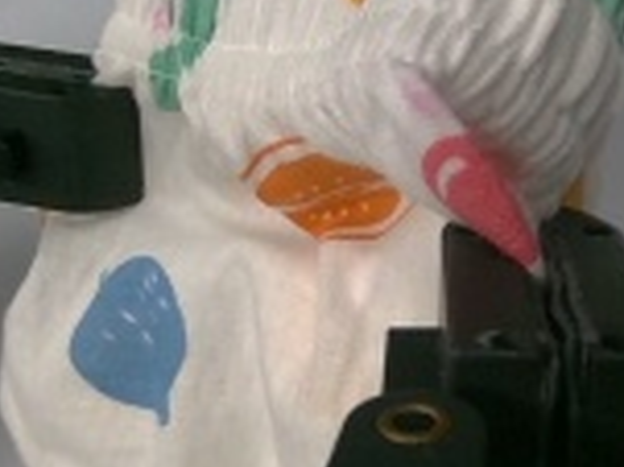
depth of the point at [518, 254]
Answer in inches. 3.6in
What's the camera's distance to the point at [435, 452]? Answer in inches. 2.6in
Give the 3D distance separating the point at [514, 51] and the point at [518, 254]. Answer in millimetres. 22mm
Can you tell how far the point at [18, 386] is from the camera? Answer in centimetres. 18.3cm
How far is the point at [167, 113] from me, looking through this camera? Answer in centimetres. 16.2cm
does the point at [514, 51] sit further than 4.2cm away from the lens yes
